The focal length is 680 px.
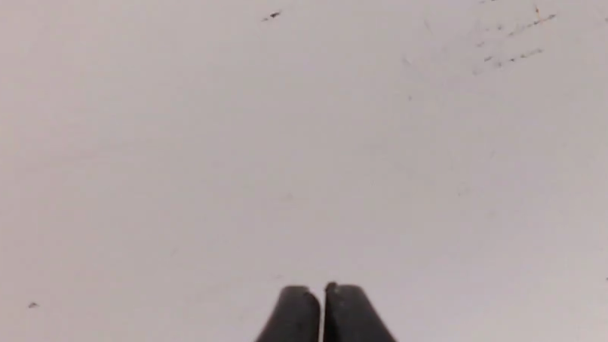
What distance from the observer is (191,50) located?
9.79 inches

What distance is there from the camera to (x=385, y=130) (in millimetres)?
249

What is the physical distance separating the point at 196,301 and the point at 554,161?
0.143m

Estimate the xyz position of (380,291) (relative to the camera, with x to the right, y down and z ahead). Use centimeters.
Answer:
(2.9, 4.5, 25.6)

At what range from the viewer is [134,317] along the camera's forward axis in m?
0.261

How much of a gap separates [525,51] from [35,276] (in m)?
0.200

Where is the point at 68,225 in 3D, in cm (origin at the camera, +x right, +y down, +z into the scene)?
(-8.9, 2.0, 25.8)

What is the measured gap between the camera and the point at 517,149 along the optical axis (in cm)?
24.8

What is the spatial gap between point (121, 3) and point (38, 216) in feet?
0.281

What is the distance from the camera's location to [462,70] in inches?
9.68

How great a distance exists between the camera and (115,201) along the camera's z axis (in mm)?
256

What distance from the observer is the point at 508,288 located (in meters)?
0.255

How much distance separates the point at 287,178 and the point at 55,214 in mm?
88

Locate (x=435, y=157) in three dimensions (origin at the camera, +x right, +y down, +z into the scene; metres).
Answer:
(0.048, -0.005, 0.250)

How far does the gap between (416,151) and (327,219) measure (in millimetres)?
41

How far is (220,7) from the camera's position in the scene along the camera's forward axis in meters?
0.246

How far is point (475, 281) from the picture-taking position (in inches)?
10.02

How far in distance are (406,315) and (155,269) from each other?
9.6 centimetres
